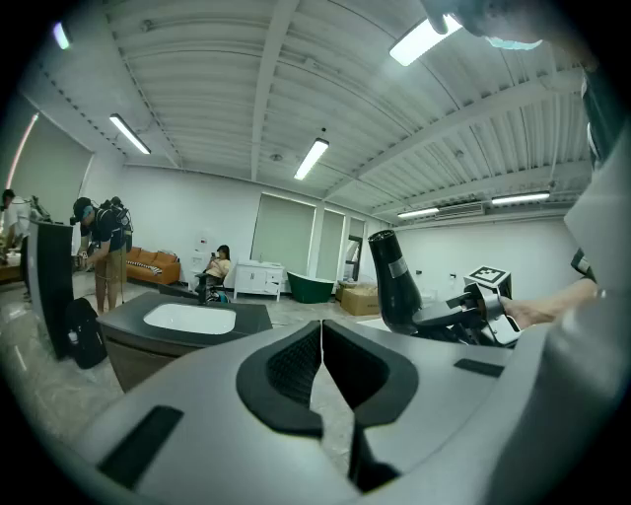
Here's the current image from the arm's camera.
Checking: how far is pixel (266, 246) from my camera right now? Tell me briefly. Looks like 3.61 m.
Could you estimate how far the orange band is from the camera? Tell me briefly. I can't see the orange band here.
